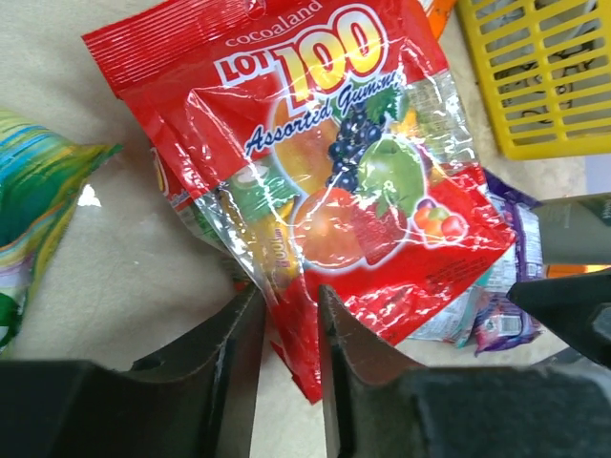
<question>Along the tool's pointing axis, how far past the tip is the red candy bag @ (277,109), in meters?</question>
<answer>It's 0.043m.</answer>
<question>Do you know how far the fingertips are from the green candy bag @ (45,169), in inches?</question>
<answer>I'd put it at 4.0in.</answer>
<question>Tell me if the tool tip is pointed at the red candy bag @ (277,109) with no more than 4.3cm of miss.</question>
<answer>no</answer>
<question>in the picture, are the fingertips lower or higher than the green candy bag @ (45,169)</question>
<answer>In the picture, the fingertips appear lower than the green candy bag @ (45,169).</answer>
